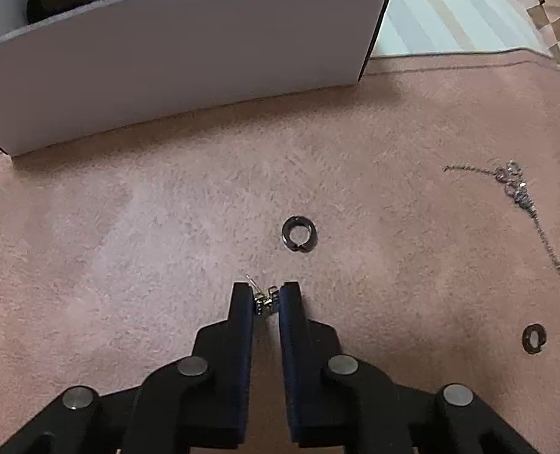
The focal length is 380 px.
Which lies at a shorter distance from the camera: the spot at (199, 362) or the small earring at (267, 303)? spot at (199, 362)
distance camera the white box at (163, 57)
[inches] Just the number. 5
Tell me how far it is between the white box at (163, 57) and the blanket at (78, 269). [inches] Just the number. 4
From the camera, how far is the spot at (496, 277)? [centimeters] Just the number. 14
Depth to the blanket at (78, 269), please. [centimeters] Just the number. 14
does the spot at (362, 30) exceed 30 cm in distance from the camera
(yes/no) no
